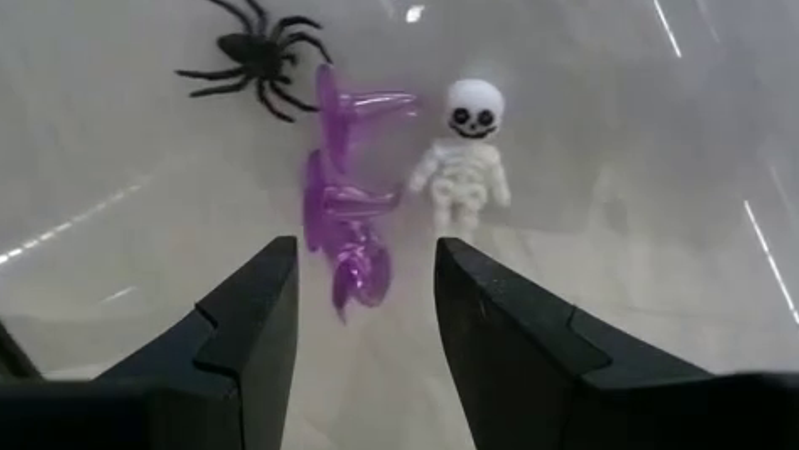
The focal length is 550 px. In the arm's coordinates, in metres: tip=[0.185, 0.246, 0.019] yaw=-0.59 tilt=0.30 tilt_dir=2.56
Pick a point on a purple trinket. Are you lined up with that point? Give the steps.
Purple trinket: pixel (348, 196)
Going straight down, the gripper lands at: (399, 228)
Error right in the image ≈ -0.012 m
Error up in the image ≈ 0.007 m
Image right, in the arm's axes = (cos(yaw), sin(yaw)) = (cos(-0.59), sin(-0.59)) = (0.831, -0.556)
Image up, in the arm's axes = (-sin(yaw), cos(yaw)) = (0.556, 0.831)
Move = error right * image right + error up * image up = -0.012 * (0.831, -0.556) + 0.007 * (0.556, 0.831) = (-0.006, 0.012) m
Target = tip + move = (0.185, 0.246) + (-0.006, 0.012) = (0.179, 0.258) m
Distance to move = sqrt((-0.006)^2 + 0.012^2) = 0.013 m
Lined up (within 0.02 m)? 0.013 < 0.02, so yes
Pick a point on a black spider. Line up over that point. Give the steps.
Black spider: pixel (253, 49)
Going straight down, the gripper lands at: (399, 228)
Error right in the image ≈ -0.034 m
Error up in the image ≈ 0.040 m
Image right, in the arm's axes = (cos(yaw), sin(yaw)) = (cos(-0.59), sin(-0.59)) = (0.831, -0.556)
Image up, in the arm's axes = (-sin(yaw), cos(yaw)) = (0.556, 0.831)
Move = error right * image right + error up * image up = -0.034 * (0.831, -0.556) + 0.040 * (0.556, 0.831) = (-0.006, 0.052) m
Target = tip + move = (0.185, 0.246) + (-0.006, 0.052) = (0.179, 0.298) m
Distance to move = sqrt((-0.006)^2 + 0.052^2) = 0.052 m
Lined up already (within 0.02 m)? 0.052 >= 0.02, so no
